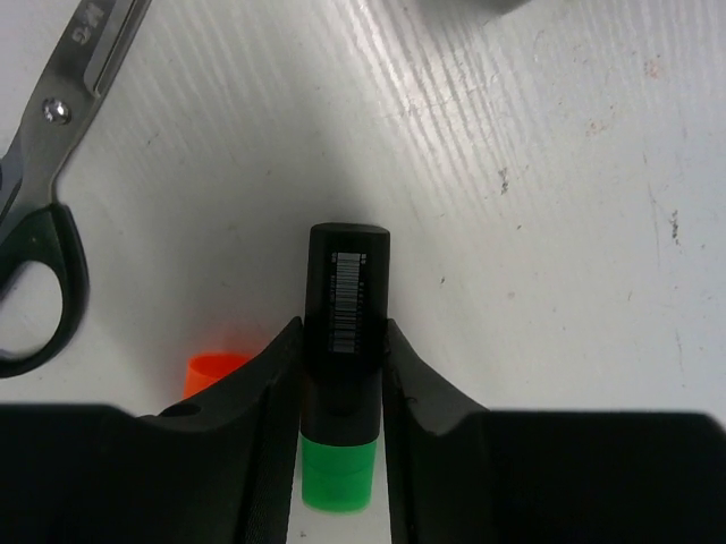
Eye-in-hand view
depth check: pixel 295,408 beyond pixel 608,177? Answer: no
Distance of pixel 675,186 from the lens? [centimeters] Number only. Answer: 14.0
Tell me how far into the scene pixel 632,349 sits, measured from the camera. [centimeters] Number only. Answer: 16.1
